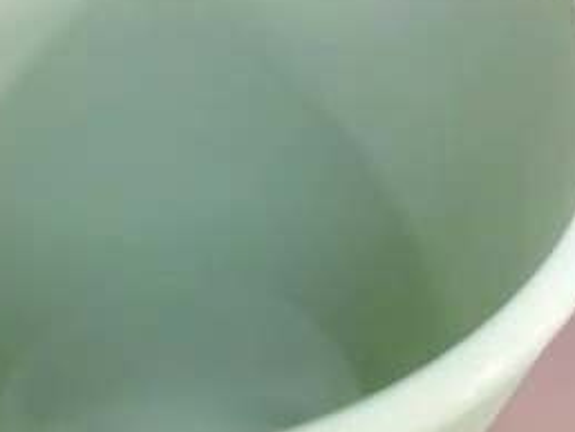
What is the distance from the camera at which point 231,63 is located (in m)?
0.127

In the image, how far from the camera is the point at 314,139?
0.427 feet

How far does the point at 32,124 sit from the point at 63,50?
1.4 cm

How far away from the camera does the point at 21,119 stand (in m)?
0.127

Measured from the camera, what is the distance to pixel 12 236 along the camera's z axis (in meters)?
0.135

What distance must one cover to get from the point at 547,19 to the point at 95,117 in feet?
0.256

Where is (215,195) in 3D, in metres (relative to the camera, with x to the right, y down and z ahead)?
(-0.012, -0.004, 0.142)

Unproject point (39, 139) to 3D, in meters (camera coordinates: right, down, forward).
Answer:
(-0.041, -0.013, 0.131)

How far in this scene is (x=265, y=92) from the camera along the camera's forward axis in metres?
0.129

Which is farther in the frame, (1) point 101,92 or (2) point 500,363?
(1) point 101,92

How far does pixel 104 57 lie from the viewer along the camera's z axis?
12.7cm

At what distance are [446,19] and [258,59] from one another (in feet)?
0.113

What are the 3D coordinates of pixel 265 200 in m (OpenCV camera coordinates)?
(-0.004, -0.003, 0.141)

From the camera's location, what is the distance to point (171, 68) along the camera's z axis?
129 millimetres

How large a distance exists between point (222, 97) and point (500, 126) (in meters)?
0.050

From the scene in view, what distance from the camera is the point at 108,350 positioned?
0.156m

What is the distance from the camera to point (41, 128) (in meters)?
0.130

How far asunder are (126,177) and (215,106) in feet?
0.070

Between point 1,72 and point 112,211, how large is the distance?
0.034 m
